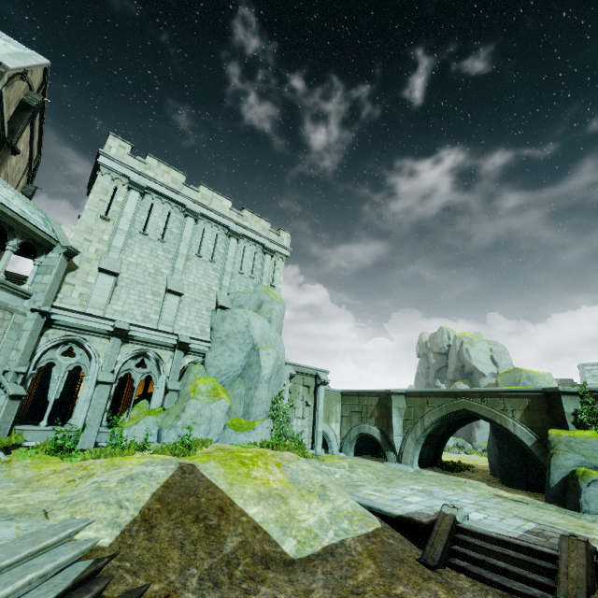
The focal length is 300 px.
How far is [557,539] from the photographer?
27.8 feet

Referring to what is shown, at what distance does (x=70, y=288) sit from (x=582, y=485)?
77.0 ft

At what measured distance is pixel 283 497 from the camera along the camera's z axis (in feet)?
32.8

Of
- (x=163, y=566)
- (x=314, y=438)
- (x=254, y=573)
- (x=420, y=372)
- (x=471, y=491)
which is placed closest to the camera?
(x=163, y=566)

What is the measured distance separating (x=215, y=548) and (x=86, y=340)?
37.5 ft

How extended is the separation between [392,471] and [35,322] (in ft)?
66.4

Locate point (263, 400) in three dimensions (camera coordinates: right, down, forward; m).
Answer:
(-1.96, 5.68, 16.77)

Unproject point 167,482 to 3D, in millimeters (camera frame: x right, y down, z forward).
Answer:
(-3996, 5589, 9102)

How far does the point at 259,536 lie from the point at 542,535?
26.8 feet

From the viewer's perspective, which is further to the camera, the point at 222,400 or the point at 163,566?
the point at 222,400

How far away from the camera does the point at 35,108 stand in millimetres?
16984

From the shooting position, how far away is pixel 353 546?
8312 millimetres

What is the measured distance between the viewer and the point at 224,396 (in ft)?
53.2

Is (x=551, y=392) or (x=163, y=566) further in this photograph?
(x=551, y=392)

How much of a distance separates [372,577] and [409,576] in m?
1.03

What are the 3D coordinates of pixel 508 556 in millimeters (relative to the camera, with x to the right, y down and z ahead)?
(5454, 6692, 7773)

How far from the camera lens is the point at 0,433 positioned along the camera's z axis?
11258 mm

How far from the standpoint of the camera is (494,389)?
666 inches

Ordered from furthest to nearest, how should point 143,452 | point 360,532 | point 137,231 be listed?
point 137,231 > point 143,452 > point 360,532

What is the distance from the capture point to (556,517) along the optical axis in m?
10.8

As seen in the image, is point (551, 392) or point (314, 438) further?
point (314, 438)

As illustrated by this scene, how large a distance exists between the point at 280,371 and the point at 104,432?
940 centimetres

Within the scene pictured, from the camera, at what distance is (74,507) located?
7.37 meters
